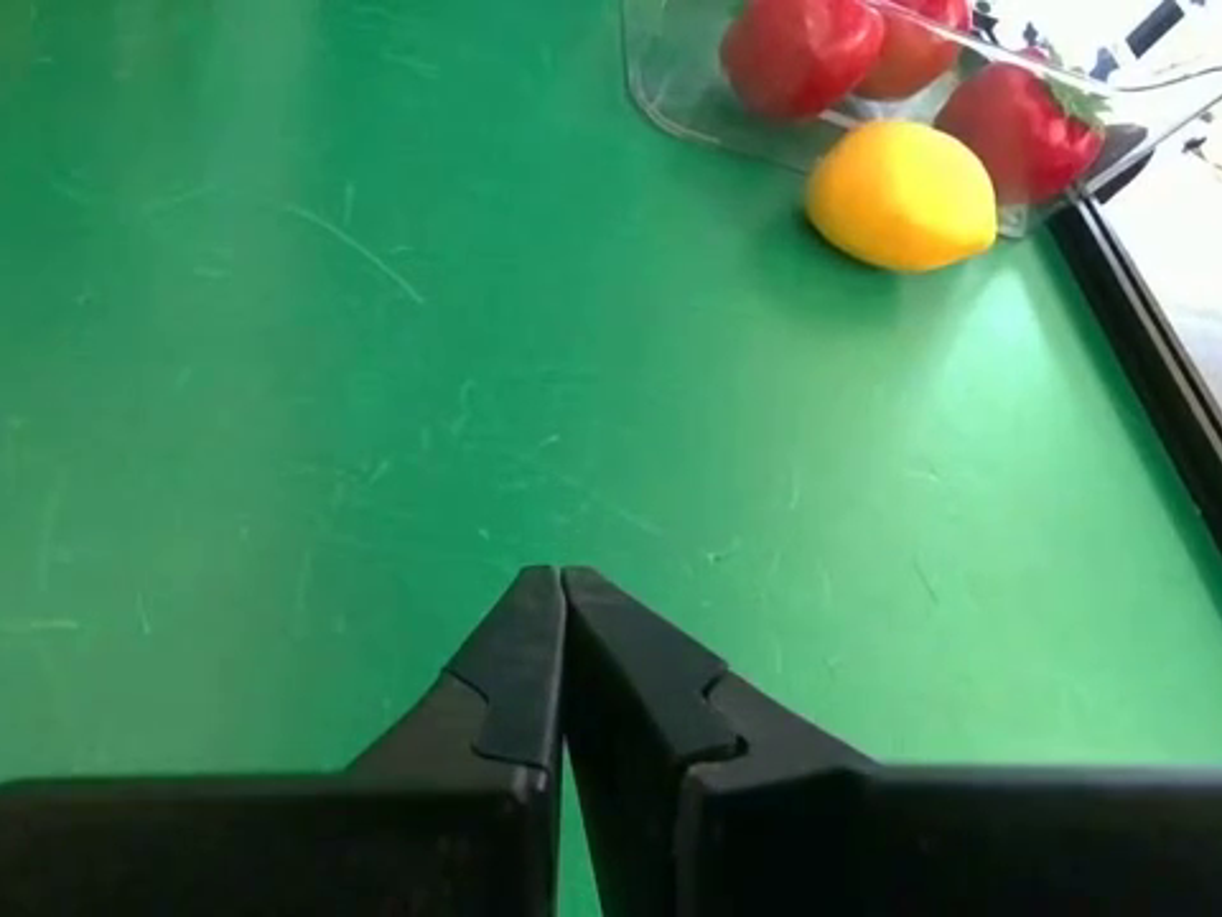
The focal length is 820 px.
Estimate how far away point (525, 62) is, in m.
0.367
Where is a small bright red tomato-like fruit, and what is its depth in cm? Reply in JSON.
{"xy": [798, 49], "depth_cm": 34.6}
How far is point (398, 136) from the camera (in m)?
0.315
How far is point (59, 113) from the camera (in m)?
0.268
